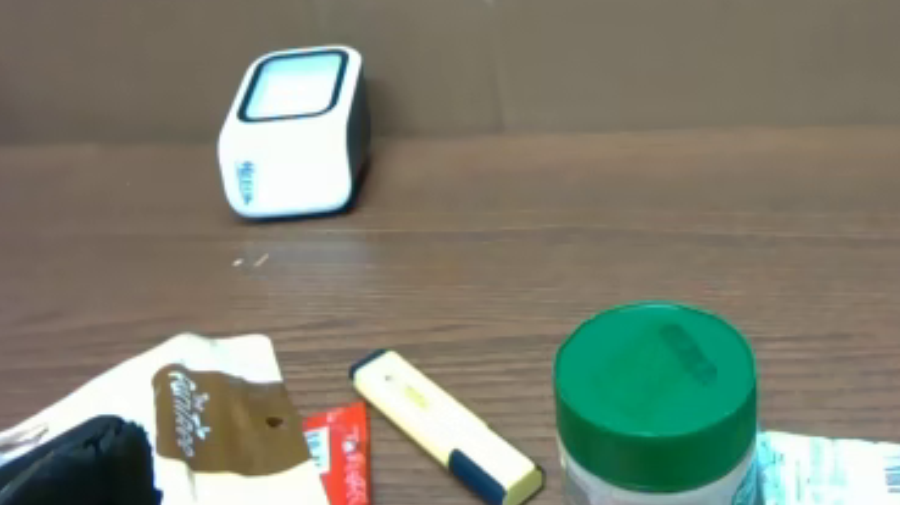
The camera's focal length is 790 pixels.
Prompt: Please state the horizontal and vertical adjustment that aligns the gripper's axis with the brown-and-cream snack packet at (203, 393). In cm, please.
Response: 14.9 centimeters left, 16.5 centimeters down

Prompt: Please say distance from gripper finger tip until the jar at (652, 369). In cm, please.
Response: Around 16.3 centimeters

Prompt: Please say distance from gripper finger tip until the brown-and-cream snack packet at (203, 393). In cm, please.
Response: Around 30.2 centimeters

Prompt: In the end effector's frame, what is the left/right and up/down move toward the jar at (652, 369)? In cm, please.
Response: 3.7 centimeters right, 9.1 centimeters down

